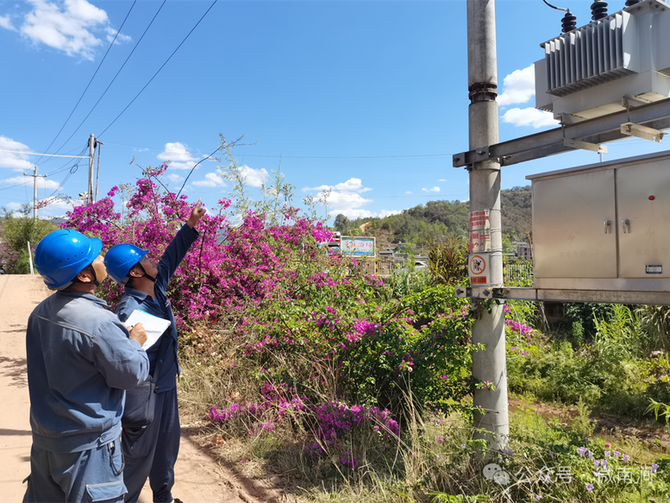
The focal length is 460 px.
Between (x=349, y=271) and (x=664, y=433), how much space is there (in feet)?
14.8

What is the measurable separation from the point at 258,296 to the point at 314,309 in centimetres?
248

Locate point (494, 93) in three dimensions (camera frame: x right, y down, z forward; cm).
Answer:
(134, -133, 389)

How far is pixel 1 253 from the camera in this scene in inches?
1217

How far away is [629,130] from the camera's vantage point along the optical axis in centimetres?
311

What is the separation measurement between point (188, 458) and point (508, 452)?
117 inches

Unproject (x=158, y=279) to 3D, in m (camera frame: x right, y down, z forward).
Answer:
(-1.34, 0.22, 3.49)

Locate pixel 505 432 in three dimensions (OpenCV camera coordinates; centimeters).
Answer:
(144, 152, 389)

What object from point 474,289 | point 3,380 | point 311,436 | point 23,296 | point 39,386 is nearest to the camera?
point 39,386

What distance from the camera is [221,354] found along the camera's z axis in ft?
21.4

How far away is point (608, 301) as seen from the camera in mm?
3003

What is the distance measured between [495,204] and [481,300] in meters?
0.82

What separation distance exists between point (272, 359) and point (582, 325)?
7577 mm

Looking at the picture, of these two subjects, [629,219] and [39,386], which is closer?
[39,386]

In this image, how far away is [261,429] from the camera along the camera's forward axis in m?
4.62

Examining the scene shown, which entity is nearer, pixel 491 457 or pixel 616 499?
pixel 616 499

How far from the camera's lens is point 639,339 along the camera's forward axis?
8076 mm

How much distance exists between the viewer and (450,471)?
10.9 feet

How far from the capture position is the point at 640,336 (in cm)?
808

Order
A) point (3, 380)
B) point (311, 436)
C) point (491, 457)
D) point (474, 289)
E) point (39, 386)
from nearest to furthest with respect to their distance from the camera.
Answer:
point (39, 386) → point (491, 457) → point (474, 289) → point (311, 436) → point (3, 380)

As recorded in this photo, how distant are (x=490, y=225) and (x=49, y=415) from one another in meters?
3.26

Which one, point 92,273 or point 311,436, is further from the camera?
point 311,436

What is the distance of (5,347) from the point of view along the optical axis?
9.47 metres
